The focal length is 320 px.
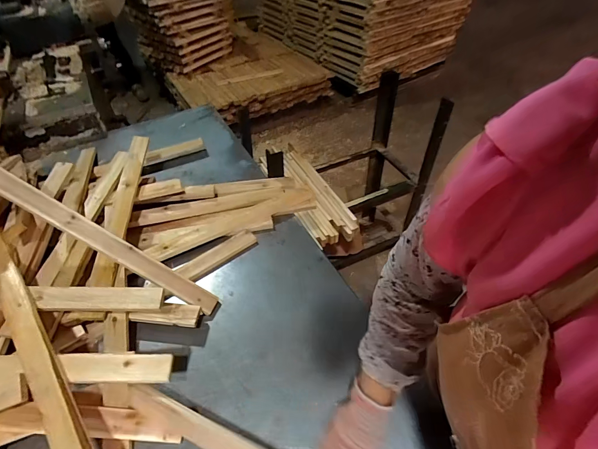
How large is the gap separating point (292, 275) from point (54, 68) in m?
1.160

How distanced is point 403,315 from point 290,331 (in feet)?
0.917

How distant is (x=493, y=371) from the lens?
9.06 inches

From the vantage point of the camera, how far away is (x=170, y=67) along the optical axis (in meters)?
2.229

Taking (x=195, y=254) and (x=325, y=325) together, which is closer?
(x=325, y=325)

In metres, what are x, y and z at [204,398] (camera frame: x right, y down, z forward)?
(-0.165, 0.299, 0.542)

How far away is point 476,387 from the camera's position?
0.800 ft

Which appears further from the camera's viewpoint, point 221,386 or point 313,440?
point 221,386

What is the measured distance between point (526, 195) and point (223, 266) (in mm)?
629

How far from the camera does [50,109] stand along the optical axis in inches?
39.68

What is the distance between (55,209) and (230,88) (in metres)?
1.771

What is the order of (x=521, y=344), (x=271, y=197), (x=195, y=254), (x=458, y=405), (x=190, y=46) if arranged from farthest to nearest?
(x=190, y=46), (x=271, y=197), (x=195, y=254), (x=458, y=405), (x=521, y=344)

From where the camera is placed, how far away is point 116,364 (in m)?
0.488

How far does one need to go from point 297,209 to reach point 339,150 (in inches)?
55.55

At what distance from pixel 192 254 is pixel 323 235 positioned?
0.442 m

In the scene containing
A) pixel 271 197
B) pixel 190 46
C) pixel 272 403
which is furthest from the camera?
pixel 190 46

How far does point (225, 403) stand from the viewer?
1.768 ft

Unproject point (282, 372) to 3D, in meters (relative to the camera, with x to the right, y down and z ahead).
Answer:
(-0.031, 0.269, 0.579)

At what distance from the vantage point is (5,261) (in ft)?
1.818

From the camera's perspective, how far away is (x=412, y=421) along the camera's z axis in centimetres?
51.1

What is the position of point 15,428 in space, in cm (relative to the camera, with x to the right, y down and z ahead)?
(-41.7, 29.9, 44.9)

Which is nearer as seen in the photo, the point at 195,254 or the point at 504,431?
the point at 504,431

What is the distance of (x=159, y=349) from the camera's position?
592mm
